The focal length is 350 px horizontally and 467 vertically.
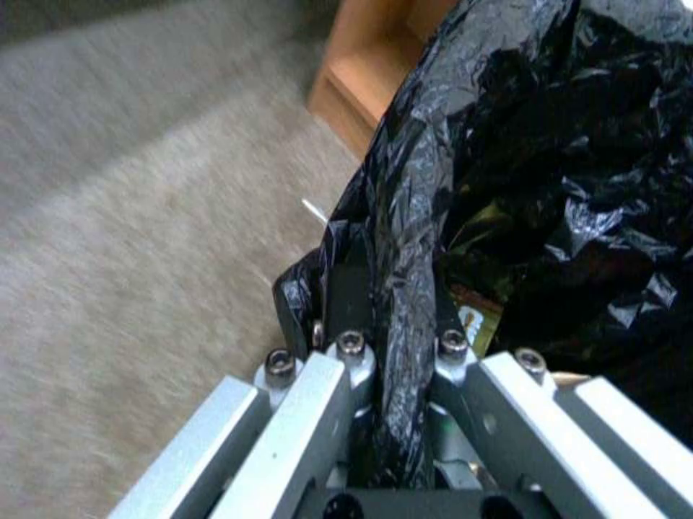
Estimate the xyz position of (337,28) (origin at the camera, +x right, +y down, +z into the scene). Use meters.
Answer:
(-0.011, -0.241, 0.487)

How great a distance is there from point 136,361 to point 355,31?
0.450m

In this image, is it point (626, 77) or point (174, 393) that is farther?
point (174, 393)

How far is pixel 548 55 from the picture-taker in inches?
5.29

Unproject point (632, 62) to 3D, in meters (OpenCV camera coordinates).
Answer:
(0.115, -0.059, 0.140)

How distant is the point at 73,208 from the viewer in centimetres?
33.0

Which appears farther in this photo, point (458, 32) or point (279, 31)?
point (279, 31)

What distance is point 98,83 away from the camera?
0.399m

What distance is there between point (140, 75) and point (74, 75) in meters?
0.067

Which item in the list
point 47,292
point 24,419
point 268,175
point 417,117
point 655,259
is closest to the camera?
point 417,117

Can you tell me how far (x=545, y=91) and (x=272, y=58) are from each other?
1.657ft

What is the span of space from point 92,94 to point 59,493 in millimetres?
310

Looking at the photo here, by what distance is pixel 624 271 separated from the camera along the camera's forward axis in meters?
0.186

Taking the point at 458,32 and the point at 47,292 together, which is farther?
the point at 47,292

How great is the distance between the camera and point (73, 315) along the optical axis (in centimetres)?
29.5

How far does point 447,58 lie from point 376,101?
1.401 feet

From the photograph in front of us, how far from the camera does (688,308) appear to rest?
0.609 ft

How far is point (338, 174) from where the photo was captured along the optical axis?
1.706ft

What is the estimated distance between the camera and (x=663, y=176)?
162 mm

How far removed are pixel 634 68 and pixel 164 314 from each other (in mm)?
357

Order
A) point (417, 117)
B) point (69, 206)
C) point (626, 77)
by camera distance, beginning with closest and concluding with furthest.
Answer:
point (417, 117)
point (626, 77)
point (69, 206)

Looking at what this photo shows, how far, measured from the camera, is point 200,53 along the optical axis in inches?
19.50

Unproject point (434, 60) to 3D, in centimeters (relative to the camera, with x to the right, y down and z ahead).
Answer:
(3.0, -5.1, 12.0)
